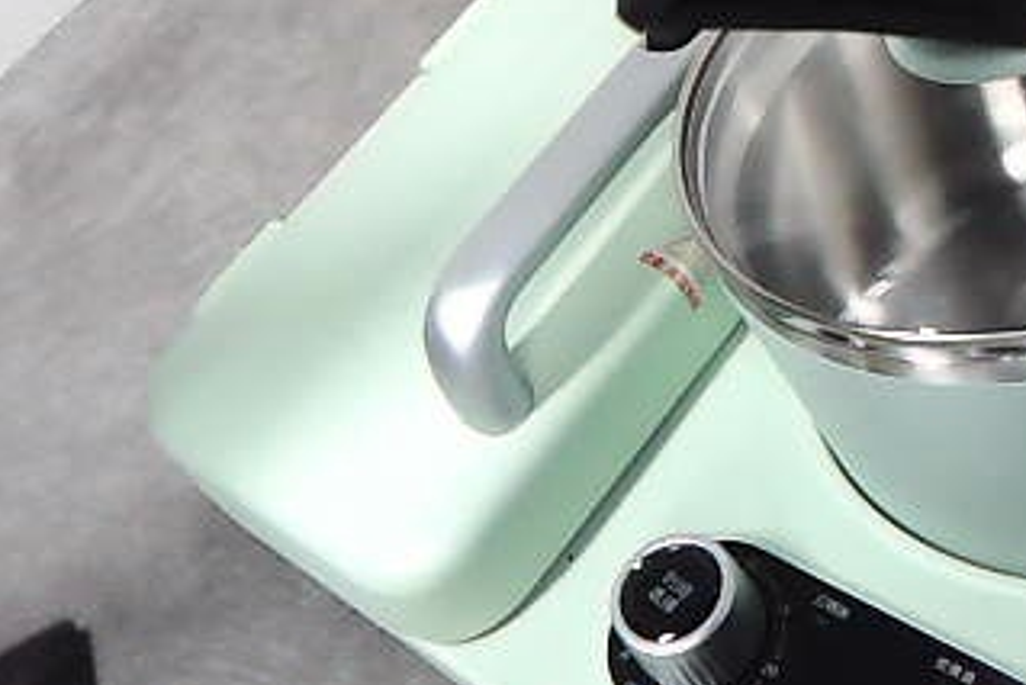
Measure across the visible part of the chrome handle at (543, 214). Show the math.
Real size ≈ 10.3 cm
Opposite edges: (453, 411), (611, 69)
Size in pixels = √((611 - 453)² + (411 - 69)²) = 377 px
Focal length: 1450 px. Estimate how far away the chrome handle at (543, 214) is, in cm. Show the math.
Depth = focal length × real size / size in pixels = 1450 × 10.3 / 377 = 39.6 cm
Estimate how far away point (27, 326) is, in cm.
69.4
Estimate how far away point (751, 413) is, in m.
0.394
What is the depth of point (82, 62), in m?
0.852
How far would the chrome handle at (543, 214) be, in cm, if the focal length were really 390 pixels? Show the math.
Depth = focal length × real size / size in pixels = 390 × 10.3 / 377 = 10.7 cm
